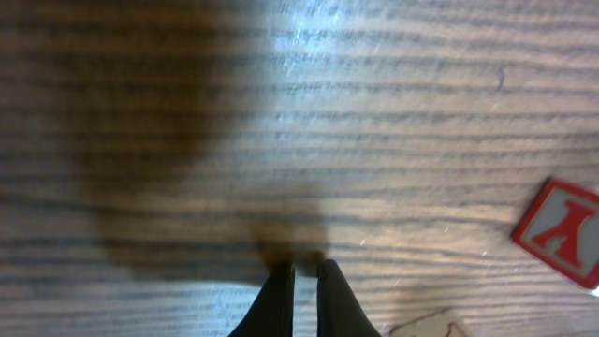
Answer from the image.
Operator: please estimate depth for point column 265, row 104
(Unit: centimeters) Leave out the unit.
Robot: 7.6
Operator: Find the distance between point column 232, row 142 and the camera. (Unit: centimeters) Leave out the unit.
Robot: 7.7
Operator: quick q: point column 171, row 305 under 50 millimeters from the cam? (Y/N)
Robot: N
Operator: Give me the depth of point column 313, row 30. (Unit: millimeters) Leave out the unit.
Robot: 73
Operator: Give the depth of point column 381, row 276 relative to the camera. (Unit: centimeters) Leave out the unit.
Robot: 10.9
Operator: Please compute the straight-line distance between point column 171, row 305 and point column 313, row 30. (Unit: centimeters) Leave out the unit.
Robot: 8.6
